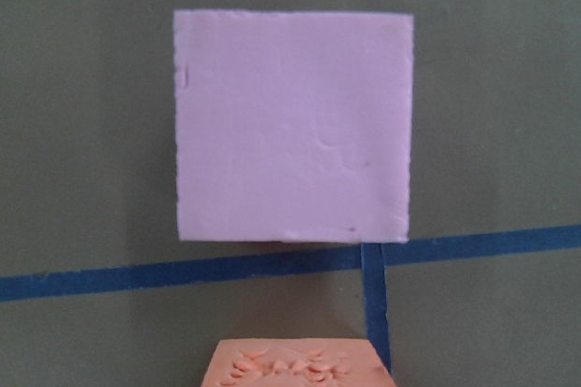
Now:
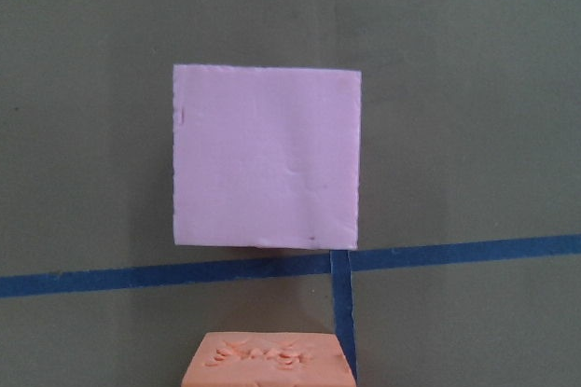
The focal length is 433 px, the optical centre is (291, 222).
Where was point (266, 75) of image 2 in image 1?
[292, 21]
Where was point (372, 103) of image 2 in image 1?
hidden
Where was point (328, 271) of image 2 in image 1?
[358, 266]
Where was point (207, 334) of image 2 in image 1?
[220, 342]
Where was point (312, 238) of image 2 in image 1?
[352, 229]
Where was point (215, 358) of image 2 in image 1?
[232, 375]
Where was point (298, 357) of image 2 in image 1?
[331, 371]
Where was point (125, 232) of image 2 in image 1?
[121, 225]
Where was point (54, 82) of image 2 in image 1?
[32, 48]
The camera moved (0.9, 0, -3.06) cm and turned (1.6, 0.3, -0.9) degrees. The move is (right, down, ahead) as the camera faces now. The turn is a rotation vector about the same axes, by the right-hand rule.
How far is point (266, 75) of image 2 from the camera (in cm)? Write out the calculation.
Match in image 1: (292, 21)
Lens distortion: small
Corrected for the turn = (292, 21) rotated by (-1.6, -0.3, 0.9) degrees = (293, 36)
Parallax in y = 36 - 75 = -39 px
Pixels from centre = 36 - 222 = -186 px
Depth = (focal length * move down - pixels from centre * move ahead) / parallax = (433 * 0 - (-186) * (-3.06)) / (-39) = (0 - 569.16) / (-39) = -569.16 / (-39) = 14.6 cm
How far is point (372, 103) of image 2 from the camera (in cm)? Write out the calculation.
Match in image 1: hidden, so can't triangulate
Estimated depth: about 20.8 cm
